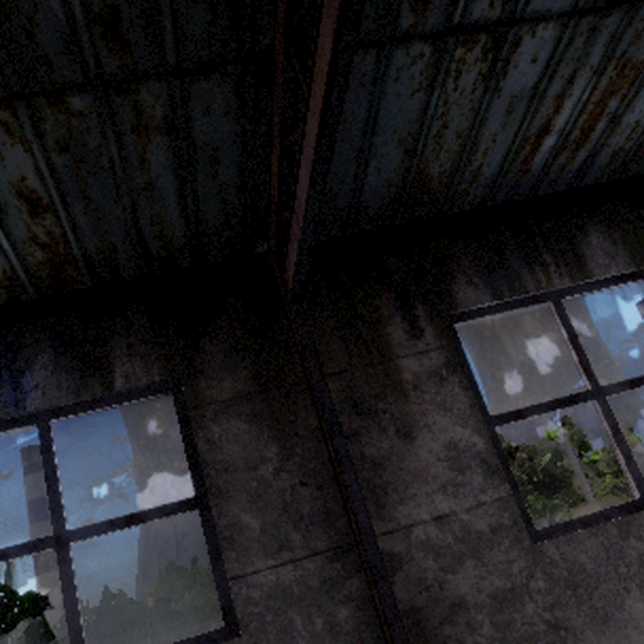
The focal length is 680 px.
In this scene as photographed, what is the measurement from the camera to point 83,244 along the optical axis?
5.41 m

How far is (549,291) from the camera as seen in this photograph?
6.51 m

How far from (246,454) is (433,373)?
5.80 ft

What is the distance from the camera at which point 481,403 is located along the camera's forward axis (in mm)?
5957

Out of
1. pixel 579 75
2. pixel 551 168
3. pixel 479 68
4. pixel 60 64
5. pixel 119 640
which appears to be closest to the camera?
pixel 60 64

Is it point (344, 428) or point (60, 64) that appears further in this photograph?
point (344, 428)

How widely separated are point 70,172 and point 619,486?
4466cm

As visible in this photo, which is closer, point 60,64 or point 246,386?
point 60,64

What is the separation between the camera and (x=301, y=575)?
16.8 feet

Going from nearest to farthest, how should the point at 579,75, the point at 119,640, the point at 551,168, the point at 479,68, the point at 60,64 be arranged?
the point at 60,64 → the point at 479,68 → the point at 579,75 → the point at 551,168 → the point at 119,640

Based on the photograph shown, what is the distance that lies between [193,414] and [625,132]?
4.69 m

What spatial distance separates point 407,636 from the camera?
5048 millimetres

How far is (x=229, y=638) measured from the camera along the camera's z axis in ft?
16.2

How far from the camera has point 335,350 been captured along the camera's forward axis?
593 cm

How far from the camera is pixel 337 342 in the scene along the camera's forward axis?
5.96m

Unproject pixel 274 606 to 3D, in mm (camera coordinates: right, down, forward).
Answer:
(-364, 2147, 5020)

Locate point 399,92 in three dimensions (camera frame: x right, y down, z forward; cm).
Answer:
(56, -168, 505)

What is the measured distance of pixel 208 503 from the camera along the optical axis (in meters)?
5.33

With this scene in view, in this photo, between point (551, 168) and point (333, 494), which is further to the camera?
point (551, 168)

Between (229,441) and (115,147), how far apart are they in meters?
2.42

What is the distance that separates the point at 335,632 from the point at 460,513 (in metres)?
1.36

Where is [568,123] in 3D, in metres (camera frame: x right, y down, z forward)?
(2.14, -1.72, 6.03)

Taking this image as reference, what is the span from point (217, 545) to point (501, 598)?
225 cm
